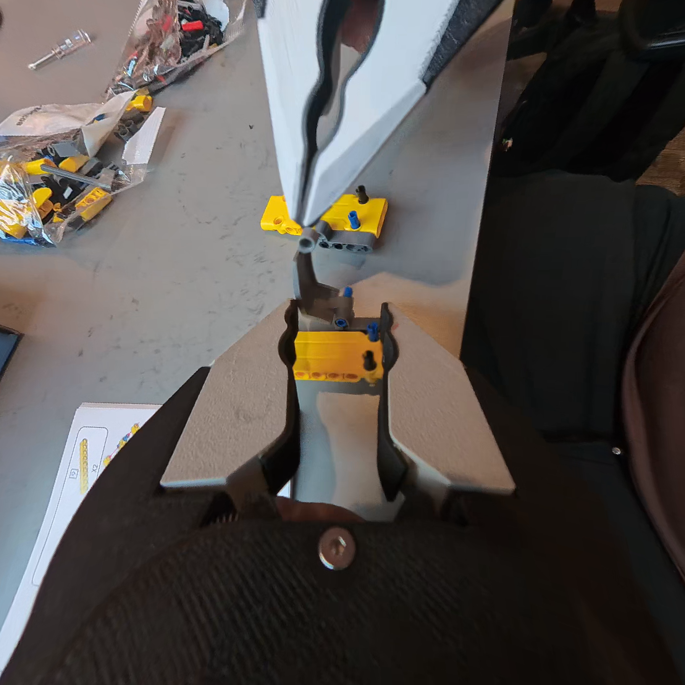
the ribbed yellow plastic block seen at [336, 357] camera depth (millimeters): 137
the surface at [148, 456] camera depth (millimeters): 68
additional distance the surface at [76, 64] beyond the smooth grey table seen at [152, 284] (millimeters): 76
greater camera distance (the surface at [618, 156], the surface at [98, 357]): surface at [618, 156]
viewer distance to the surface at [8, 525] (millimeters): 159
